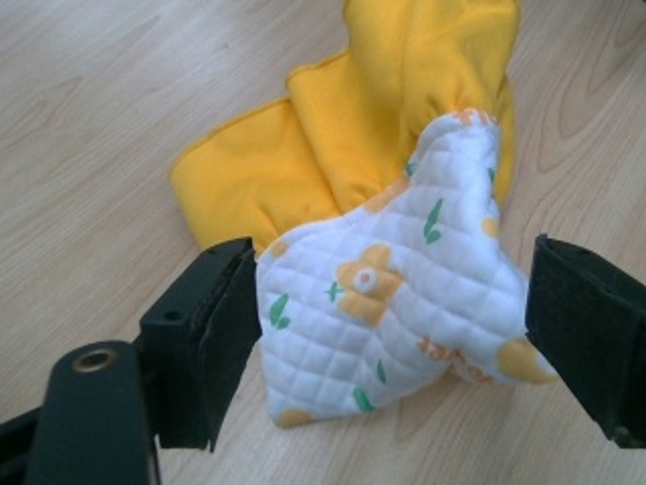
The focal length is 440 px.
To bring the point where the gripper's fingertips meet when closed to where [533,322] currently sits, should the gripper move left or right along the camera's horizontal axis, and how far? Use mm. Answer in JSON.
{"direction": "right", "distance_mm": 30}

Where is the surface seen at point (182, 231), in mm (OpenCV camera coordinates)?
(-71, -6, 227)

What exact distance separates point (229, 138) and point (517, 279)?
0.147 m

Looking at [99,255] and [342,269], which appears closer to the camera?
[342,269]

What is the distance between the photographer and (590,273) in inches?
3.05

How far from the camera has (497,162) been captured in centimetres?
13.7

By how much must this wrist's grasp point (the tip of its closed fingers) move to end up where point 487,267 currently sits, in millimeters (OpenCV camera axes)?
(30, 0, 8)

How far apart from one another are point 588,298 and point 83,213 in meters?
0.239

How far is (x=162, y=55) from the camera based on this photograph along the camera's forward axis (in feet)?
0.953

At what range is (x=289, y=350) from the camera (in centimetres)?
17.0

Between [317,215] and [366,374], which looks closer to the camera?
[366,374]

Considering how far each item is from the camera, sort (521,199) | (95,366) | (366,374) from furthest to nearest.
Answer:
(521,199) > (366,374) > (95,366)

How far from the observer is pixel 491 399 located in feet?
0.574

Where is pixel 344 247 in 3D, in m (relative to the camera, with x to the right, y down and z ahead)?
(0.009, 0.002, 0.174)

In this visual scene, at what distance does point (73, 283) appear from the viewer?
0.219 metres

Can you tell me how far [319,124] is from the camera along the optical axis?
0.193 m

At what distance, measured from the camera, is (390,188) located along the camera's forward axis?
174mm

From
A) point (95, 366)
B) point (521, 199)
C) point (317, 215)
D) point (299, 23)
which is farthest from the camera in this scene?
point (299, 23)

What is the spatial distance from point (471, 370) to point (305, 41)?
0.236 m

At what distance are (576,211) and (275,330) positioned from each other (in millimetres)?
158

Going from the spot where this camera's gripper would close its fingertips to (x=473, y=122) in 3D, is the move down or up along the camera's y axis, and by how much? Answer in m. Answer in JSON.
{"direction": "up", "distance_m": 0.045}

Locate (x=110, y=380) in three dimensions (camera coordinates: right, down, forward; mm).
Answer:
(-30, 19, 63)

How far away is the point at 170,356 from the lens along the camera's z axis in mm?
70

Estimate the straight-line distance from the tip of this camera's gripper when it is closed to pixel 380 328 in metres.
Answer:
0.050

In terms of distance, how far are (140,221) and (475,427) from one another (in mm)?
187

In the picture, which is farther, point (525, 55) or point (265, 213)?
point (525, 55)

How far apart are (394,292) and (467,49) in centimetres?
8.7
